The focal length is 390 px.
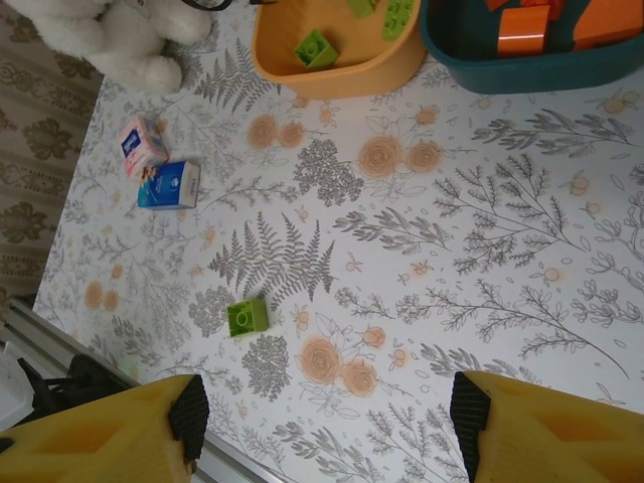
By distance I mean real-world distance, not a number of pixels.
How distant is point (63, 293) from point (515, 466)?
65.3 centimetres

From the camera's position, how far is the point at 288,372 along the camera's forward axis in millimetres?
371

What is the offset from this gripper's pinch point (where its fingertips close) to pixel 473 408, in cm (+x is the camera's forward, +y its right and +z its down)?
(-1.1, 3.0, 0.0)

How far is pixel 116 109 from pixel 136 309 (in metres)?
0.31

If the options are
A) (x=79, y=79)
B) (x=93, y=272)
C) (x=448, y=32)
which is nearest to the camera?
(x=448, y=32)

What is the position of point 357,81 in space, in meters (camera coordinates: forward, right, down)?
(0.343, 0.029, -0.140)

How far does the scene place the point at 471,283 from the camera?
0.31 m

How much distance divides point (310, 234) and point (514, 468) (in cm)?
32.4

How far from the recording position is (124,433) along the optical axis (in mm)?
64

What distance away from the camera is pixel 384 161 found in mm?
359

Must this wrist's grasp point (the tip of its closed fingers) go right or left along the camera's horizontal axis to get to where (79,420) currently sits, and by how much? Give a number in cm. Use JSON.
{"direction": "left", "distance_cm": 4.5}

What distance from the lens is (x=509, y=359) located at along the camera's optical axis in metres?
0.28

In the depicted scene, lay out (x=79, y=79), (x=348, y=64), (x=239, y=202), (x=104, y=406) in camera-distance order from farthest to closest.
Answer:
(x=79, y=79) > (x=239, y=202) > (x=348, y=64) > (x=104, y=406)

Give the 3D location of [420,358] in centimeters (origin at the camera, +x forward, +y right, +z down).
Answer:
(31.5, 7.7, 9.5)

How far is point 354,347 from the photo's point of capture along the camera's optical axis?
343 mm

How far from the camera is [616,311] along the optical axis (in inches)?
10.23

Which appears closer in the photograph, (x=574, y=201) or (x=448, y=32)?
(x=574, y=201)

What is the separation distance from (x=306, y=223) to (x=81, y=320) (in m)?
0.38

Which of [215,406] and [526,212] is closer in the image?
[526,212]

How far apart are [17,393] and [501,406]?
0.41 meters

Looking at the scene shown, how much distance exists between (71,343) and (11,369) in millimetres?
201

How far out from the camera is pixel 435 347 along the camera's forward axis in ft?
1.02

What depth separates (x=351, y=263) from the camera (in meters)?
0.36

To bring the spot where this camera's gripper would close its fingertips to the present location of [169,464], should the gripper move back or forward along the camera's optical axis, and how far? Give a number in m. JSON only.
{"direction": "back", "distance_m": 0.021}

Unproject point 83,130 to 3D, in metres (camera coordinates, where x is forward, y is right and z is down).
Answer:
(0.670, -0.417, -0.191)

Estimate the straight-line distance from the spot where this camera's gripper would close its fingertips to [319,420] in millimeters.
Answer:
283

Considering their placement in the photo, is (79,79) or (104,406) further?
(79,79)
